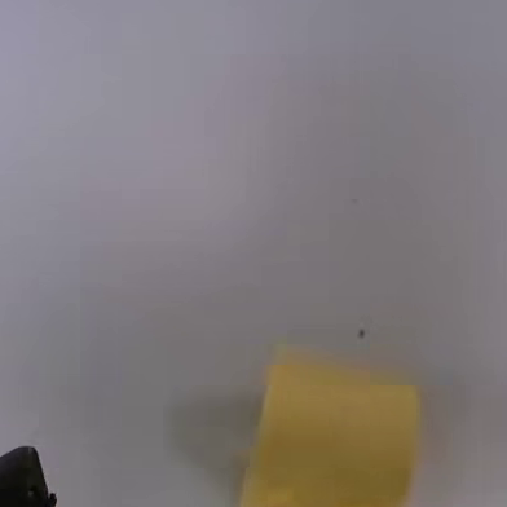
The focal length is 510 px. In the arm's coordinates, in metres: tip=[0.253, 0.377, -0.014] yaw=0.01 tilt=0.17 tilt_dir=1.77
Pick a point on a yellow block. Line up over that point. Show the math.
Yellow block: pixel (329, 472)
Going straight down, the gripper lands at: (292, 473)
Offset right in the image ≈ 0.007 m
Offset up in the image ≈ 0.002 m
Image right, in the arm's axes = (cos(yaw), sin(yaw)) = (cos(0.01), sin(0.01)) = (1.000, 0.010)
Image up, in the arm's axes = (-sin(yaw), cos(yaw)) = (-0.010, 1.000)
Move = offset right × image right + offset up × image up = 0.007 × (1.000, 0.010) + 0.002 × (-0.010, 1.000) = (0.007, 0.002) m
Target = tip + move = (0.253, 0.377) + (0.007, 0.002) = (0.260, 0.379) m
Length of the move = √(0.007² + 0.002²) = 0.007 m
Lined up already (within 0.02 m)? 0.007 < 0.02, so yes
